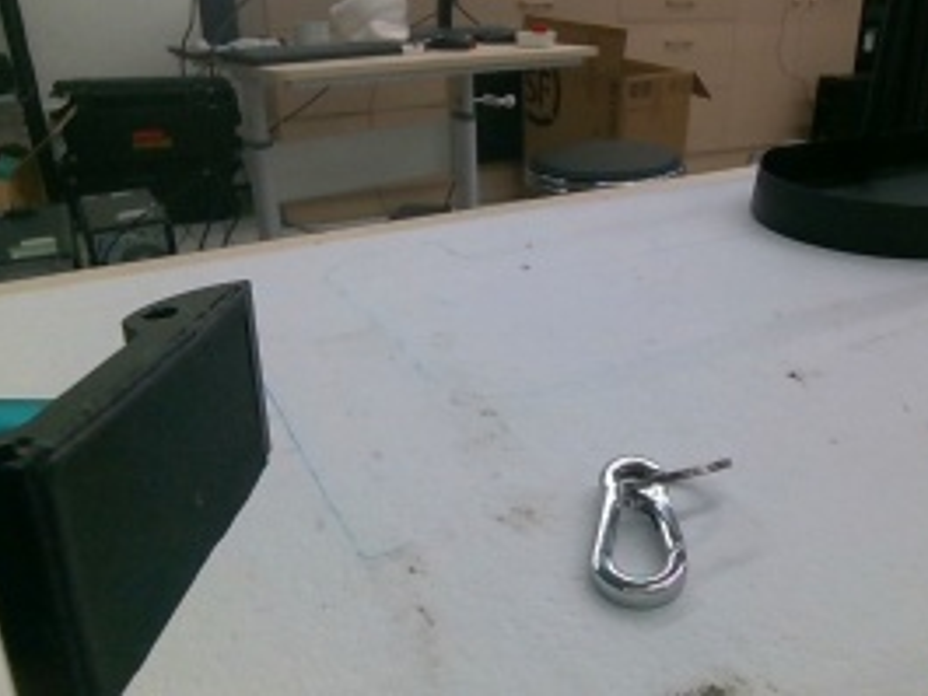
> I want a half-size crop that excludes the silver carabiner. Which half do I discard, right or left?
right
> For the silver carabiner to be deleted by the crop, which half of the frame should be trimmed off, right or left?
right
